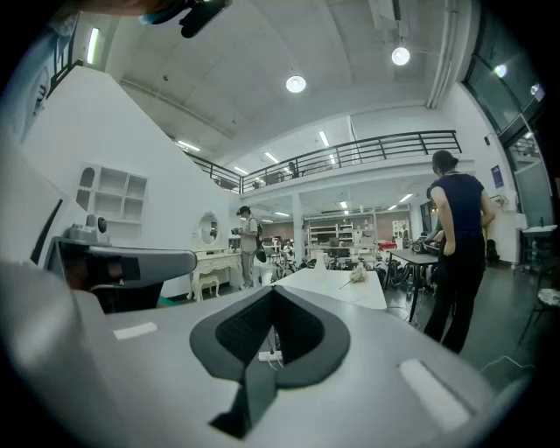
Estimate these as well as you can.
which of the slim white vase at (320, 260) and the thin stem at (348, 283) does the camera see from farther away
The slim white vase.
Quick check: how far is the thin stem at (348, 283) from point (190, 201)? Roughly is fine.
About 2.5 m.
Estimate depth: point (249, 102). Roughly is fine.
About 3.7 m.
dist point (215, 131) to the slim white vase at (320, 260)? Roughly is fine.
About 6.7 m.
